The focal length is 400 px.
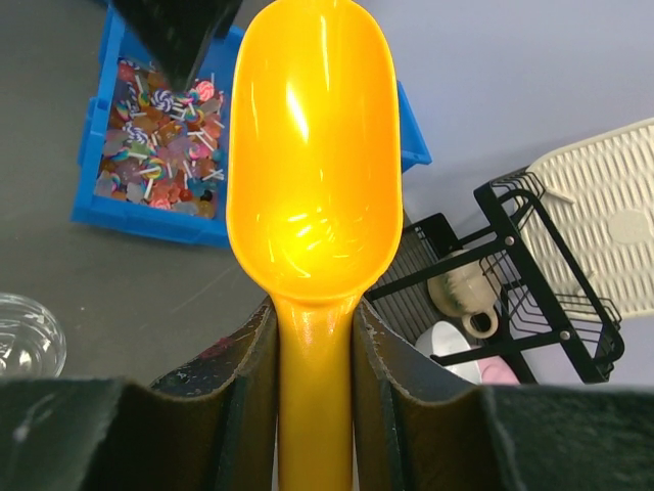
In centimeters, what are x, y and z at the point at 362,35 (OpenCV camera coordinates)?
(1.3, -7.7, 14.4)

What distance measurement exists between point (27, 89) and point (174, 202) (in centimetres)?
18.4

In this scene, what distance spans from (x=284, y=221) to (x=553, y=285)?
0.437 m

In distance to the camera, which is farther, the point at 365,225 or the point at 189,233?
the point at 189,233

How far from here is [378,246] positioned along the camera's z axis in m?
0.127

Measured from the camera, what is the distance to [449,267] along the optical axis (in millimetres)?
403

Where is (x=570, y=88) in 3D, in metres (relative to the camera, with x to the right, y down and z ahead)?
(0.325, -0.213, 0.527)

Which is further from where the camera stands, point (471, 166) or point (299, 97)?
point (471, 166)

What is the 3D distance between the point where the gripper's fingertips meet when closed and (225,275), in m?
0.322

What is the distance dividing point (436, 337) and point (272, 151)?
43.5cm

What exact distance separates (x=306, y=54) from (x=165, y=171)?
1.075 ft

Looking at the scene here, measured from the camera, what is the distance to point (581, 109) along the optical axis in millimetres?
524

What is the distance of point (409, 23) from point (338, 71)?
0.604m

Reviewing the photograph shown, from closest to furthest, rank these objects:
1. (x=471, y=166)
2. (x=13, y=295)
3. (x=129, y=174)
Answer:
1. (x=13, y=295)
2. (x=129, y=174)
3. (x=471, y=166)

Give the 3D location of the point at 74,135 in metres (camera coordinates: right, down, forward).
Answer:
(-0.263, -0.118, 0.412)

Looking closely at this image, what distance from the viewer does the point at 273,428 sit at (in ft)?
0.373

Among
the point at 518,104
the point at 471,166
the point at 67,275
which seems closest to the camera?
the point at 67,275

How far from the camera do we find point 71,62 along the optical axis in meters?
0.442

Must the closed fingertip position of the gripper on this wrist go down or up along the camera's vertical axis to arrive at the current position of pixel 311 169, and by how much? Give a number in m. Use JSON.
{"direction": "up", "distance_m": 0.047}

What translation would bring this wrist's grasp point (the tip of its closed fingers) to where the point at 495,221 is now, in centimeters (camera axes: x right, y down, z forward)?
(15.9, -4.5, 21.8)

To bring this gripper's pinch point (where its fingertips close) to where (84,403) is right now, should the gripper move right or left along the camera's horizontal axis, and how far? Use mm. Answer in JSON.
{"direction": "left", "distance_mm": 16}

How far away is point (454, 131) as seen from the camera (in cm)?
64.6

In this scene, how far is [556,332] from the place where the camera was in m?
0.356

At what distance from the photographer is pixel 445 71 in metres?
0.631

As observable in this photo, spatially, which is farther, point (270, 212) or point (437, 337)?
point (437, 337)

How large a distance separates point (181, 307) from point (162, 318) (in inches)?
0.86

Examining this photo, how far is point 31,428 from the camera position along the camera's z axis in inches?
1.23
